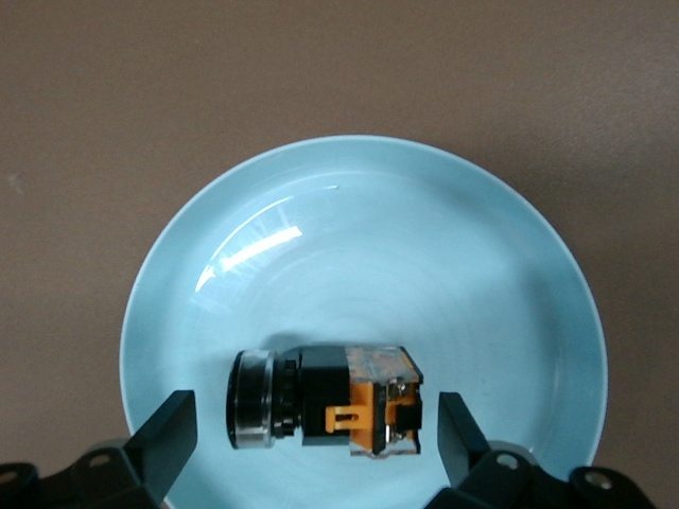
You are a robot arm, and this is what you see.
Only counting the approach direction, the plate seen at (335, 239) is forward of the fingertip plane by 0.6 centimeters.
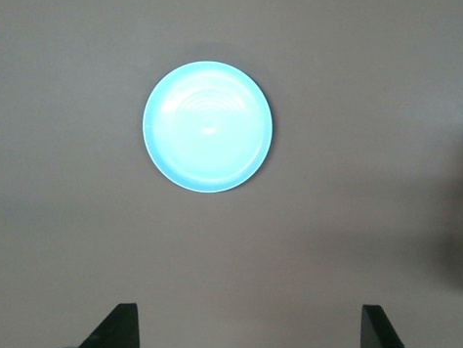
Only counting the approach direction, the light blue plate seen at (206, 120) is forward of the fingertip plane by 39.7 centimeters.
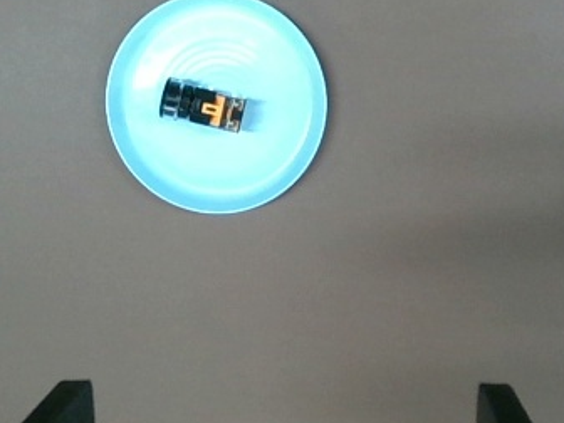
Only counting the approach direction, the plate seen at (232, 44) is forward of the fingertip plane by 39.7 centimeters.
